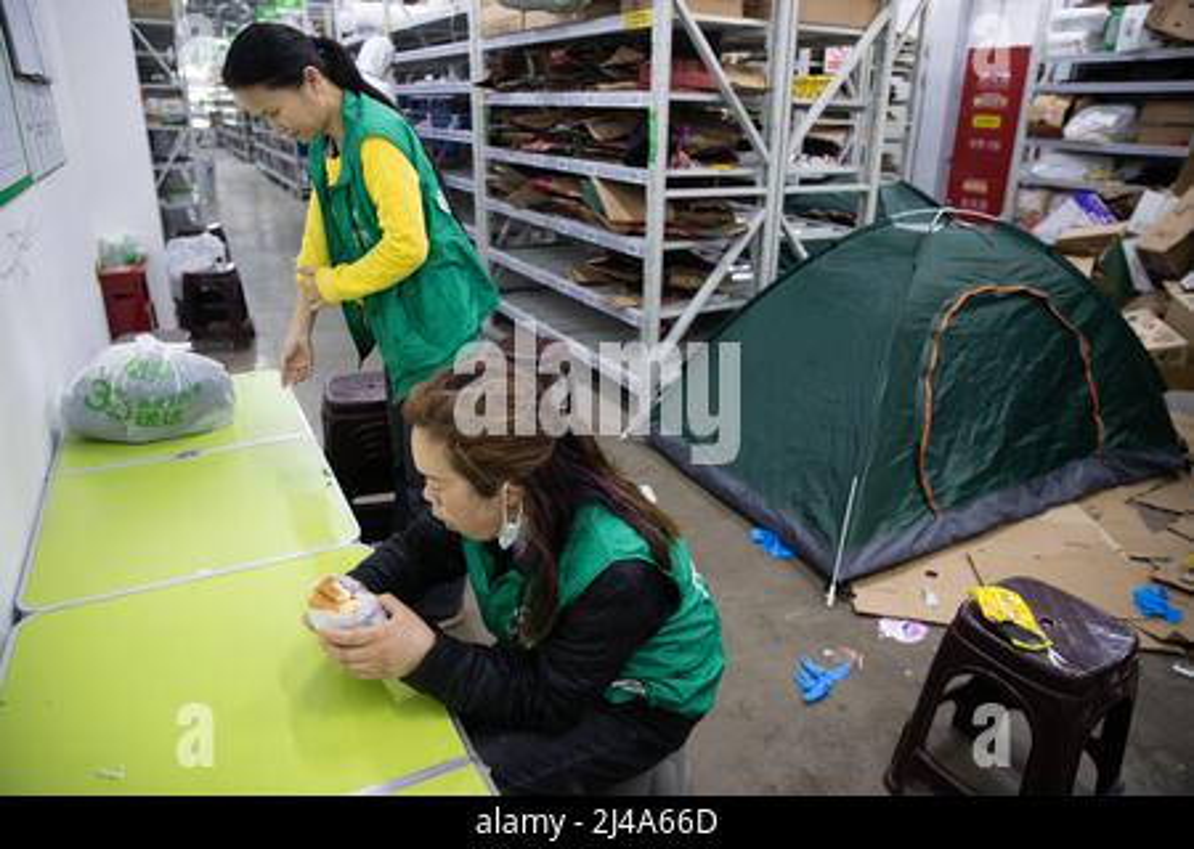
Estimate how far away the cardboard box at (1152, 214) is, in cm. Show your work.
Endpoints: (1125, 234), (1174, 192)
True span ~ 38.7 cm
Apparent span = sqrt((1174 - 1125)**2 + (234 - 192)**2) = 65 px
Focal length ~ 810 px
Distance from the camera = focal length * true span / apparent span = 810 * 38.7 / 65 = 482.3 cm
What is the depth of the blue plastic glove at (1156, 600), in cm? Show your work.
Endpoints: (1135, 608), (1179, 608)
True span ~ 13.2 cm
Apparent span = 1179 - 1135 = 44 px
Distance from the camera = focal length * true span / apparent span = 810 * 13.2 / 44 = 243.0 cm
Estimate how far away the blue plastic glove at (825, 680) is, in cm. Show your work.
Endpoints: (794, 673), (849, 673)
True span ~ 14.3 cm
Apparent span = 849 - 794 = 55 px
Distance from the camera = focal length * true span / apparent span = 810 * 14.3 / 55 = 210.6 cm
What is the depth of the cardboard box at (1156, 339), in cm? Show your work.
Endpoints: (1134, 309), (1183, 364)
True span ~ 36.3 cm
Apparent span = sqrt((1183 - 1134)**2 + (364 - 309)**2) = 74 px
Distance from the camera = focal length * true span / apparent span = 810 * 36.3 / 74 = 397.3 cm
